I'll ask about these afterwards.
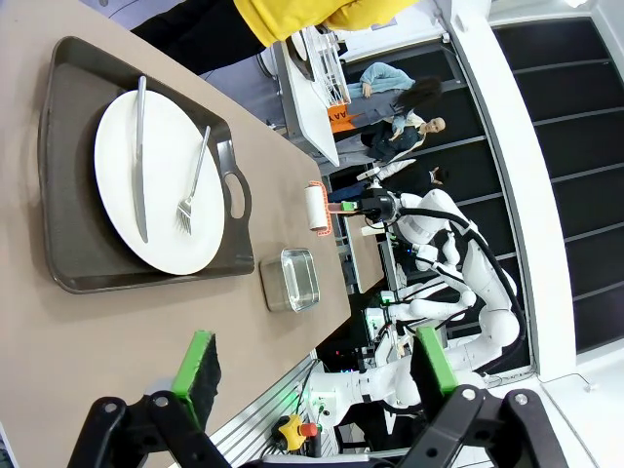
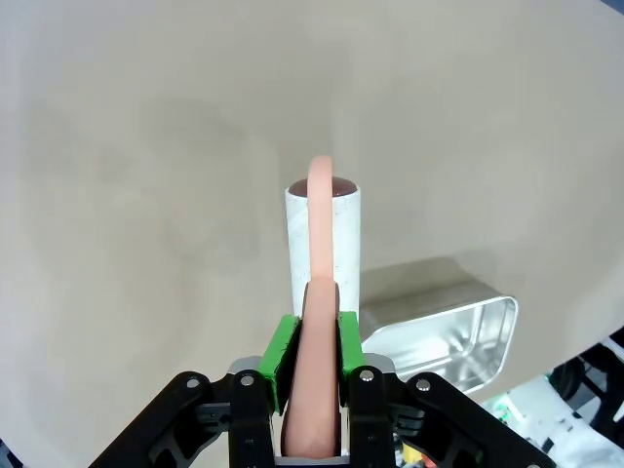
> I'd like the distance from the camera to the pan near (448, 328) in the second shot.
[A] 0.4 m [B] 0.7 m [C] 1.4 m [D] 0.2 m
[A] 0.4 m
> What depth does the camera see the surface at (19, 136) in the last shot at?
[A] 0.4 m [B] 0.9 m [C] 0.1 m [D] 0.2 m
[D] 0.2 m
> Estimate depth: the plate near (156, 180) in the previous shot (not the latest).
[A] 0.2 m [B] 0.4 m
[B] 0.4 m
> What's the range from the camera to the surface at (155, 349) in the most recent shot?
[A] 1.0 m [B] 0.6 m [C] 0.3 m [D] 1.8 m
[C] 0.3 m
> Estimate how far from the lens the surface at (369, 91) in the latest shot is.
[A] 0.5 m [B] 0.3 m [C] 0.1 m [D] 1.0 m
[B] 0.3 m
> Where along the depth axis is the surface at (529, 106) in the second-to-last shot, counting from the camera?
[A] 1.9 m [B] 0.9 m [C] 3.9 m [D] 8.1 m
[C] 3.9 m
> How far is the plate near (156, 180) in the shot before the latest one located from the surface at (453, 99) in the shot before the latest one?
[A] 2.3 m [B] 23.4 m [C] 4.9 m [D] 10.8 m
[C] 4.9 m
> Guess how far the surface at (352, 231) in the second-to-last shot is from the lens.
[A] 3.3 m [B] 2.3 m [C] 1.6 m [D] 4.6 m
[B] 2.3 m
